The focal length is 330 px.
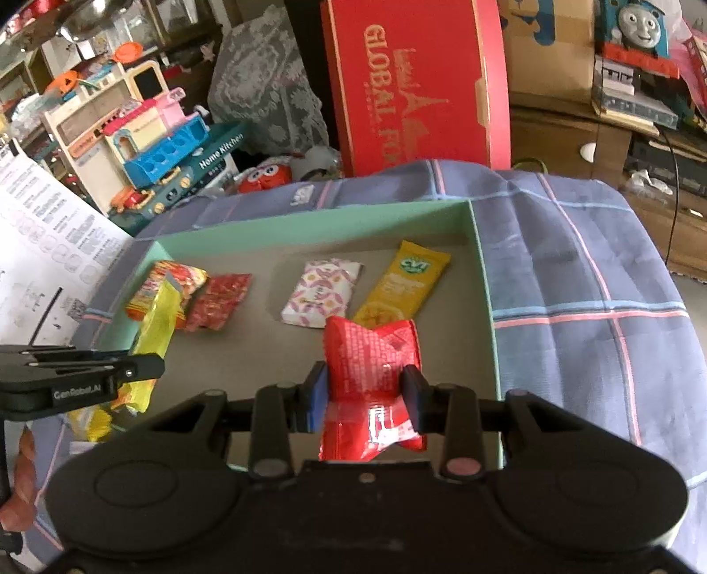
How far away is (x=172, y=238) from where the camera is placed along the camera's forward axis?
0.359 meters

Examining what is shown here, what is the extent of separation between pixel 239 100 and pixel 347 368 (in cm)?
112.5

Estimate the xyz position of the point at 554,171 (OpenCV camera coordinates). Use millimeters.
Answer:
(420, -267, 606)

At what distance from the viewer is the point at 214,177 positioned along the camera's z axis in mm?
896

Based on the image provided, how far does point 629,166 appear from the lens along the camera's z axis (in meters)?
0.576

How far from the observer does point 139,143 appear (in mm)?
726

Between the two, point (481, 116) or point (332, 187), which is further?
point (481, 116)

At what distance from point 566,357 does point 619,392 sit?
0.057 m

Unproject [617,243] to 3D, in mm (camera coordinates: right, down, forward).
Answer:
(289, -54, 291)

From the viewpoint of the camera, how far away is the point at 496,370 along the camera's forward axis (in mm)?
178

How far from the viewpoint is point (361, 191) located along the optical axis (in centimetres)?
41.9

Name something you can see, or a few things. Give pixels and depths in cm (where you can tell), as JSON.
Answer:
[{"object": "red snack packet", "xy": [371, 366], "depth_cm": 13.3}, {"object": "mint-green tray", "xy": [480, 284]}]

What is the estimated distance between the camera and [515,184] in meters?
0.352

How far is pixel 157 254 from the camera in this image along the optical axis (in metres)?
0.361

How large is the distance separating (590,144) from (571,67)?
171mm

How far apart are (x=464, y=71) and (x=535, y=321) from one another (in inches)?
18.52

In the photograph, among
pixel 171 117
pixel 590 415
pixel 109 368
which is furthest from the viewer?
pixel 171 117

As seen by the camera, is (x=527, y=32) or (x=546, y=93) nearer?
(x=527, y=32)
